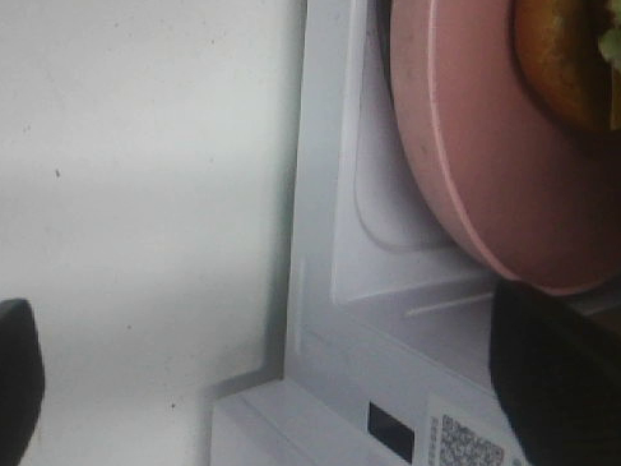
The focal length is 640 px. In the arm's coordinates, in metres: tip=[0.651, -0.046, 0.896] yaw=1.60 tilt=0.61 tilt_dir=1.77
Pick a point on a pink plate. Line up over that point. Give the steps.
Pink plate: pixel (557, 207)
Spot straight below the gripper: (45, 182)
Offset right in the picture ≈ 0.203 m
Offset up in the picture ≈ -0.029 m
Picture right, in the arm's axes = (cos(yaw), sin(yaw)) = (cos(1.60), sin(1.60)) = (-0.029, 1.000)
Picture up, in the arm's axes = (-sin(yaw), cos(yaw)) = (-1.000, -0.029)
Move = offset right * picture right + offset up * picture up = 0.203 * (-0.029, 1.000) + (-0.029) * (-1.000, -0.029) = (0.023, 0.204) m
Goal = tip + move = (0.651, -0.046) + (0.023, 0.204) = (0.674, 0.158) m
Distance to move = sqrt(0.023^2 + 0.204^2) = 0.205 m
Already lined up (within 0.02 m)? 0.205 >= 0.02, so no
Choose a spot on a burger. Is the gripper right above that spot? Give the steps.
Burger: pixel (589, 9)
Spot straight below the gripper: (45, 182)
Offset right in the picture ≈ 0.183 m
Offset up in the picture ≈ 0.057 m
Picture right, in the arm's axes = (cos(yaw), sin(yaw)) = (cos(1.60), sin(1.60)) = (-0.029, 1.000)
Picture up, in the arm's axes = (-sin(yaw), cos(yaw)) = (-1.000, -0.029)
Move = offset right * picture right + offset up * picture up = 0.183 * (-0.029, 1.000) + 0.057 * (-1.000, -0.029) = (-0.062, 0.181) m
Goal = tip + move = (0.651, -0.046) + (-0.062, 0.181) = (0.589, 0.135) m
Distance to move = sqrt((-0.062)^2 + 0.181^2) = 0.191 m
Lined up (within 0.02 m)? 0.191 >= 0.02, so no
